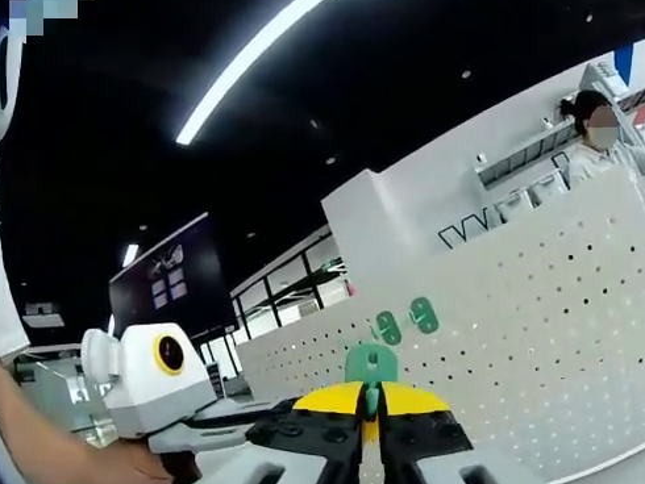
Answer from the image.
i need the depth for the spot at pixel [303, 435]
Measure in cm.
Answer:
About 6.3 cm.
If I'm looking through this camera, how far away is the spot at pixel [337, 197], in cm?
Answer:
About 326.2 cm.
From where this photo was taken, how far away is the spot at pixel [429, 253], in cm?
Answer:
About 276.0 cm.
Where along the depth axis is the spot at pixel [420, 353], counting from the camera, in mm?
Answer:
About 303 mm.
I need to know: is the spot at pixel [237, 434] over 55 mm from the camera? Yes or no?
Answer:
Yes.
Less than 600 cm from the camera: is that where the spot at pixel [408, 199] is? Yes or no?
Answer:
Yes.
